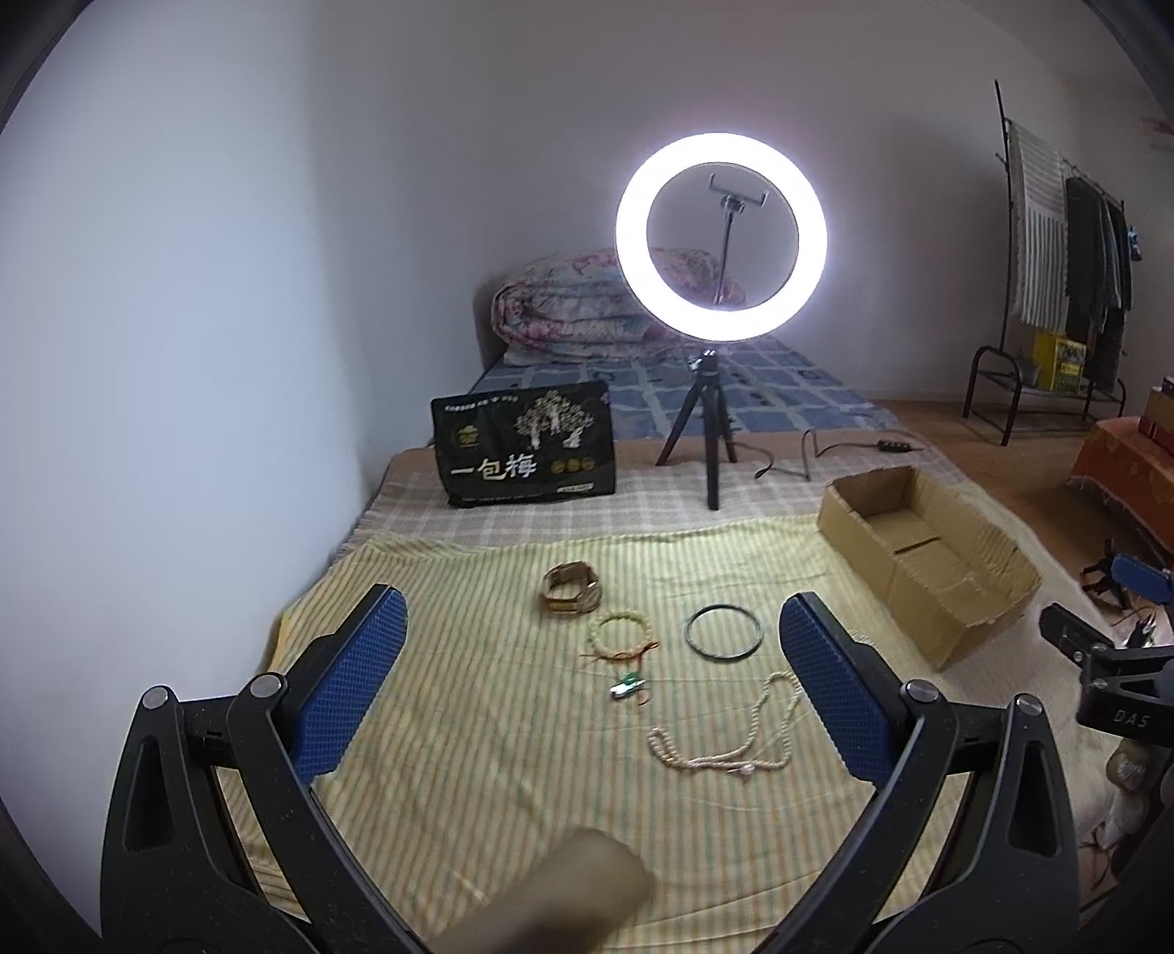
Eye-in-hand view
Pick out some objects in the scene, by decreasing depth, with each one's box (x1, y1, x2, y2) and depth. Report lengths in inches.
- floral quilt: [491, 249, 745, 365]; 48.7 in
- black snack bag: [431, 382, 616, 507]; 23.2 in
- white ring light: [616, 133, 828, 341]; 19.6 in
- gold wristwatch: [539, 561, 602, 614]; 16.5 in
- cardboard box: [818, 467, 1040, 671]; 14.9 in
- pearl necklace: [647, 670, 803, 779]; 11.2 in

